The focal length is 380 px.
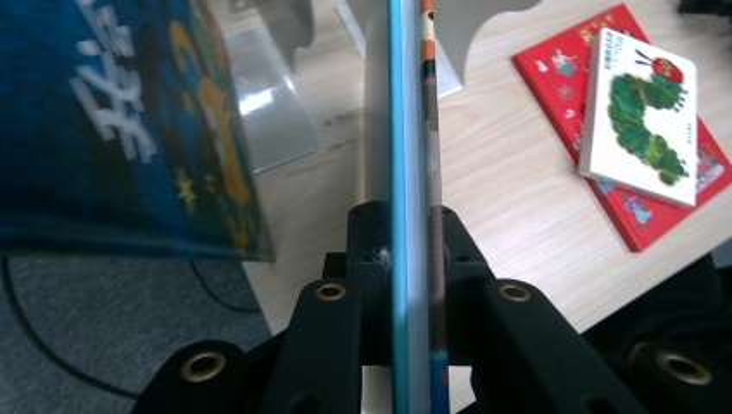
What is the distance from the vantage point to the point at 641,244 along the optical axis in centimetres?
38.7

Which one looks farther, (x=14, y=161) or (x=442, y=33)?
(x=442, y=33)

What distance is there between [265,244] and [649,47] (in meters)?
0.48

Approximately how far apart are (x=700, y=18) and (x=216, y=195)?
63.0 cm

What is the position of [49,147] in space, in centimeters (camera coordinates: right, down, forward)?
(-5.9, -1.1, 6.9)

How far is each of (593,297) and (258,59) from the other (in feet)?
1.32

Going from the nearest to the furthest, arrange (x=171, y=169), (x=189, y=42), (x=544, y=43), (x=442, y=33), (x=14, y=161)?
(x=14, y=161)
(x=171, y=169)
(x=189, y=42)
(x=442, y=33)
(x=544, y=43)

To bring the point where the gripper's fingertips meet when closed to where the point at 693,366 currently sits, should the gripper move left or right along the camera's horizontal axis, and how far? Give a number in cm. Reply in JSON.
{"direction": "right", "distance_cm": 3.9}

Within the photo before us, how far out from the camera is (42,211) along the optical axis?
64 mm

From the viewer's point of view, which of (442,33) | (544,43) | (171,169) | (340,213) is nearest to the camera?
(171,169)

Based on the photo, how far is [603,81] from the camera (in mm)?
398

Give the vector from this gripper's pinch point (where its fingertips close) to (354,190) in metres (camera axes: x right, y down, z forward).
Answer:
(-0.020, -0.023, 0.234)

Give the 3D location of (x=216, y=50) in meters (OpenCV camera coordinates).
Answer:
(-0.116, -0.122, 0.290)

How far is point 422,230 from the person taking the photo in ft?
0.25

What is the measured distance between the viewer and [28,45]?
71mm

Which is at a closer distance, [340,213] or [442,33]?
[340,213]

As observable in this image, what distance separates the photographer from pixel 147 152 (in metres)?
0.11

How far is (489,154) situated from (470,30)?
120 millimetres

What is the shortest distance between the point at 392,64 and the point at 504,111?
0.35 metres

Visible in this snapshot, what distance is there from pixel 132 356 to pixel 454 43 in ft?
3.05

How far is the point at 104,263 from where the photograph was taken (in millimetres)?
870

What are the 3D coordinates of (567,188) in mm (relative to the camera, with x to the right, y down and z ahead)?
(212, -20, 393)

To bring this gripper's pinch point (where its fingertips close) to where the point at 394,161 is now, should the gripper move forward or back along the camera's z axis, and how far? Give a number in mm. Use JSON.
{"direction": "back", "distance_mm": 33}

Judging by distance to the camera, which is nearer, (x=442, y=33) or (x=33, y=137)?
(x=33, y=137)

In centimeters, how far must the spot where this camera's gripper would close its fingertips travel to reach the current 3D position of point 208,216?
8.8

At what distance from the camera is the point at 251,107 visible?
1.124 feet

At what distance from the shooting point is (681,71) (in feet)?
1.40
